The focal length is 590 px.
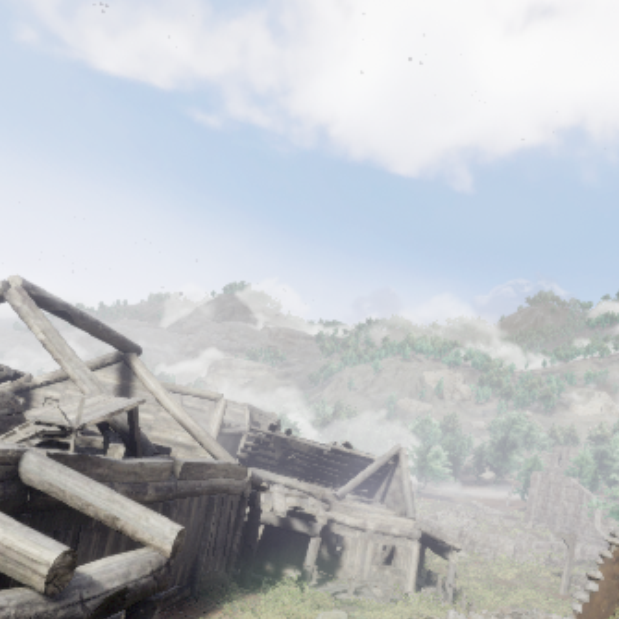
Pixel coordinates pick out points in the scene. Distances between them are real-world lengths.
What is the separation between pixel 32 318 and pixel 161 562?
27.9 ft

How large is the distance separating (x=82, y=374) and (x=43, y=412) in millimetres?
2345

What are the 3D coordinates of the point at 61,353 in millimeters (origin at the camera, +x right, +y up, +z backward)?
(-5255, -1172, -13985)

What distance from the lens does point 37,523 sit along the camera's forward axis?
886 cm

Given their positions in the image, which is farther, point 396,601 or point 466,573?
point 466,573

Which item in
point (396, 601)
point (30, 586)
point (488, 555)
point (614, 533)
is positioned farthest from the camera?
point (488, 555)

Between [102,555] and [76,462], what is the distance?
218 cm

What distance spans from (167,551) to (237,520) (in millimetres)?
9676

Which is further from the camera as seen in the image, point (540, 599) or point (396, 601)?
point (540, 599)

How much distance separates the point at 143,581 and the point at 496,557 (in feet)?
129

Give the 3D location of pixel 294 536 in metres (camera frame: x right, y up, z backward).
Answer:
(-0.53, -9.69, -23.99)

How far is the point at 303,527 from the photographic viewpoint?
72.1 feet

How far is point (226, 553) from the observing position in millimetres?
16128

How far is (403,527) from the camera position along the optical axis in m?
24.6

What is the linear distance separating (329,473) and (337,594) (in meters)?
10.6

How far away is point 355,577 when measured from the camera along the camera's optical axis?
21.8m

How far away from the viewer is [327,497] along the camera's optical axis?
88.4ft

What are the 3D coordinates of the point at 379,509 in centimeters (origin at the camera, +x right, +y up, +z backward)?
(344, -978, -2712)

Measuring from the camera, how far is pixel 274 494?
22.7 m

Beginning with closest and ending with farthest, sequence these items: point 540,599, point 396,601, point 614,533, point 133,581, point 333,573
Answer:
1. point 133,581
2. point 614,533
3. point 396,601
4. point 333,573
5. point 540,599

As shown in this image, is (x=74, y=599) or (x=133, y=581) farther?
(x=133, y=581)

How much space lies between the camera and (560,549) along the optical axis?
46217mm

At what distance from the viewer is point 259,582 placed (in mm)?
21348
